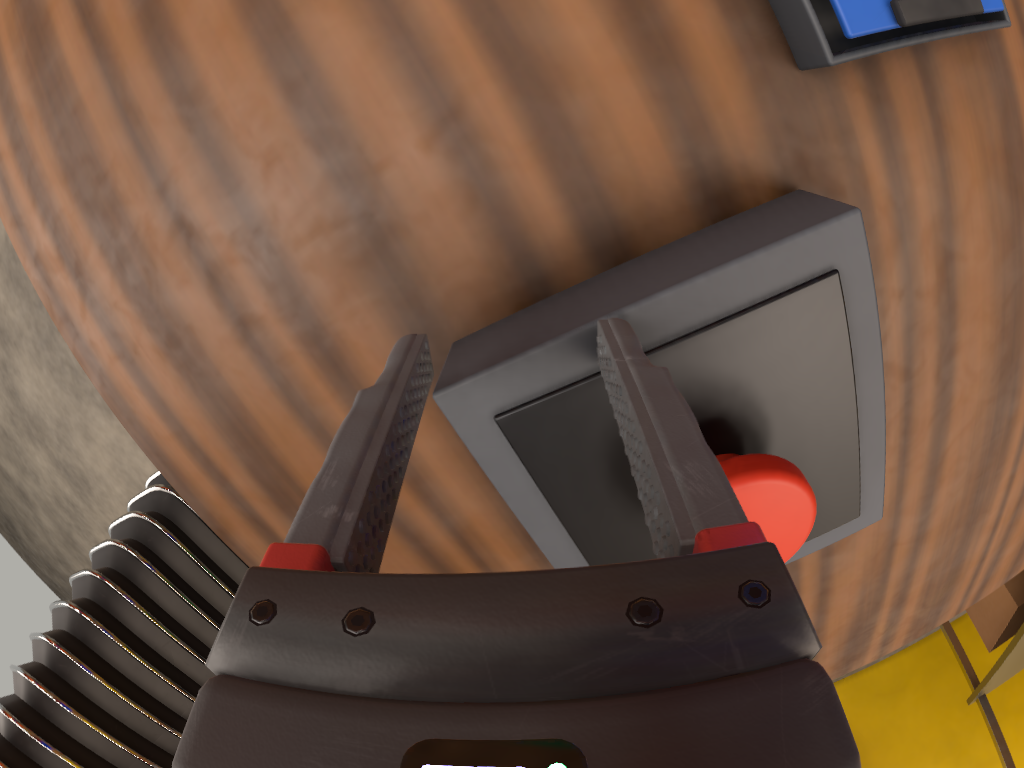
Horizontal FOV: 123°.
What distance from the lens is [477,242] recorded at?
201mm

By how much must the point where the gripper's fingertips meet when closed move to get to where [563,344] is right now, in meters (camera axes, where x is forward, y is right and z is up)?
(0.001, 0.018, 0.001)

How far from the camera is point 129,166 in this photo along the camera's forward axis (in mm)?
182

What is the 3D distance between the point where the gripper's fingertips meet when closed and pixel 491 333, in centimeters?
4.1

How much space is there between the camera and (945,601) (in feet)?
1.118

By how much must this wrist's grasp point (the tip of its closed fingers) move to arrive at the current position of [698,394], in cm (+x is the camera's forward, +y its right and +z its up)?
(0.4, 7.0, -1.7)

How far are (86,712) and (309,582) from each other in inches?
28.63

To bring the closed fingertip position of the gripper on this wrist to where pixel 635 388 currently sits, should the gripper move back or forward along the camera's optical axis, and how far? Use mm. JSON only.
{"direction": "back", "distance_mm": 47}

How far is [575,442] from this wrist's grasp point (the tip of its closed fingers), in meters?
0.047

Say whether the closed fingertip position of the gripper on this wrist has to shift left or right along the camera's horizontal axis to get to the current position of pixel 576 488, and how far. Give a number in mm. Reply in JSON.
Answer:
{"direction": "right", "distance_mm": 27}

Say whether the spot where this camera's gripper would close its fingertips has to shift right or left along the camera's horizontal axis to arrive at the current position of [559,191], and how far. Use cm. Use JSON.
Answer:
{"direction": "right", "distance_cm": 1.9}

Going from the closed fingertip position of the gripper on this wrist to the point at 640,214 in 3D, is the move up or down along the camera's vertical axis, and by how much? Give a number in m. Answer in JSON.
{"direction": "up", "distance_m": 0.059}

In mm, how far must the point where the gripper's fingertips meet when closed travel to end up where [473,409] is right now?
32

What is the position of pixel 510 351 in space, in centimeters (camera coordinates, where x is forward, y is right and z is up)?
(17.8, -0.1, 1.2)

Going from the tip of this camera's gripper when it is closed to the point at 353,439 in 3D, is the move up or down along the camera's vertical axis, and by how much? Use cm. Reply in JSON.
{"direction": "down", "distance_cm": 2.6}

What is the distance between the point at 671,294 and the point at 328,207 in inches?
5.95

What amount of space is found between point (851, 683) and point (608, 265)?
3.410 meters

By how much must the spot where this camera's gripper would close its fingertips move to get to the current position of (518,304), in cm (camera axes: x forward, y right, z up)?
(4.7, 0.2, 2.3)

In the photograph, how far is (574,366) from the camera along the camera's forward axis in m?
0.172

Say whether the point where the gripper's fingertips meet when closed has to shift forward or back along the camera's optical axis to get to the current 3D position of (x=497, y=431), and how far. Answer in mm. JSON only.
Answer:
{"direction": "forward", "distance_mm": 20}
